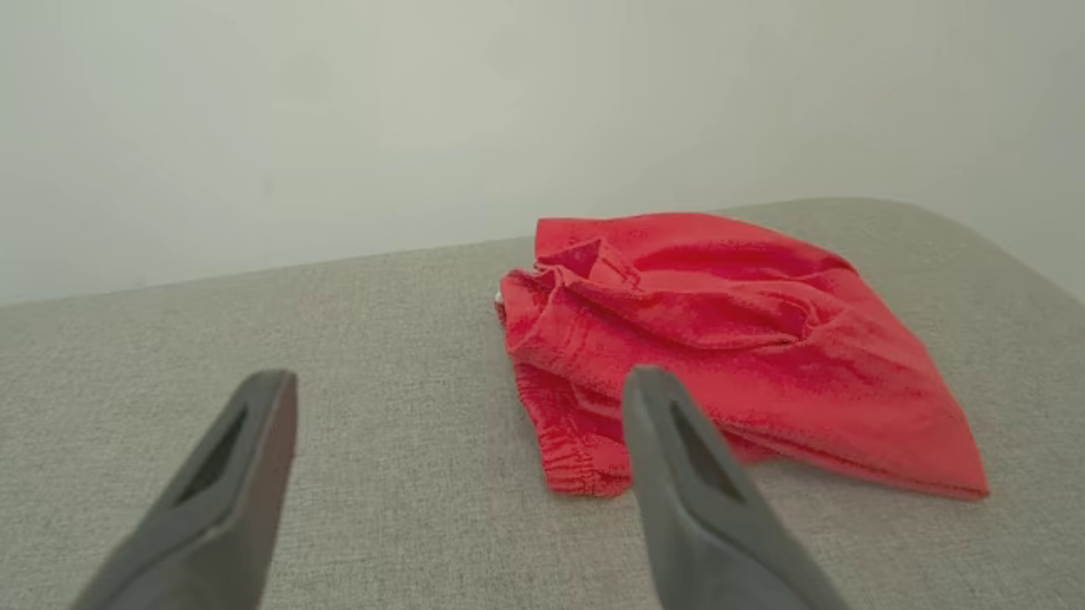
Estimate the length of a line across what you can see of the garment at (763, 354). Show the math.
Real size ≈ 15.0 cm
Edge pixels: (508, 353), (929, 356)
Size in the image = √((929 - 508)² + (356 - 353)²) = 421 px
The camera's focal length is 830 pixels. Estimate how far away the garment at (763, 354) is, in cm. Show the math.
Depth = focal length × real size / size in the image = 830 × 15.0 / 421 = 29.6 cm
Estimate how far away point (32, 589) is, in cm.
26.2
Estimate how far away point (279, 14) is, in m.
0.547
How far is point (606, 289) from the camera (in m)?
0.277
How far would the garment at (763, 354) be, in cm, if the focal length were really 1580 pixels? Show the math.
Depth = focal length × real size / size in the image = 1580 × 15.0 / 421 = 56.3 cm
